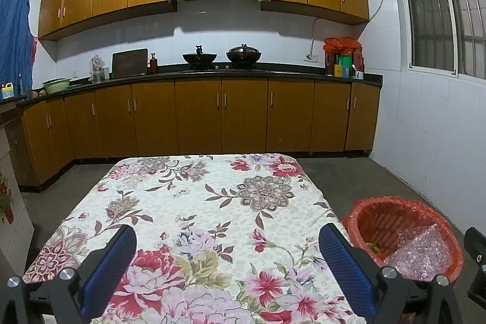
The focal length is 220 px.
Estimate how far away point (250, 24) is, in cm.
198.3
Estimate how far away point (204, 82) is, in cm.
169.2
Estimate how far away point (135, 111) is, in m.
1.744
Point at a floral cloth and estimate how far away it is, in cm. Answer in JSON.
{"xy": [228, 289], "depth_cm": 25.5}
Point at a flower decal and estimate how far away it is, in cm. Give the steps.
Pixel: (269, 192)
Edge pixels: (236, 193), (293, 193)
Apparent span = 293 - 236 = 57 px
Actual span ≈ 12.7 cm
Depth = focal length * actual span / apparent span = 220 * 12.7 / 57 = 49.0 cm
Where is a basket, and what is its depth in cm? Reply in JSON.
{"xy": [375, 219], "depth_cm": 43.1}
